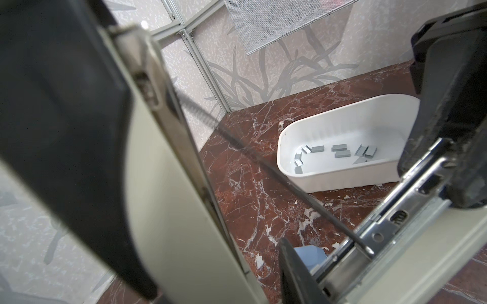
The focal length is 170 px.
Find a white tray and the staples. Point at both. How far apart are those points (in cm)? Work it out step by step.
White tray: at (342, 181), depth ≈ 28.7 cm
Staples: at (342, 154), depth ≈ 35.6 cm
Gap in the image plane ≈ 5.8 cm
Depth gap = 35.6 - 28.7 = 6.9 cm
Total distance = √(gap in the image plane² + depth gap²) = √(5.8² + 6.9²) = 9.0 cm
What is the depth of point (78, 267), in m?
0.399
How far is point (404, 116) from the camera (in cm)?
31.7
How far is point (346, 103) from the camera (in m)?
0.474
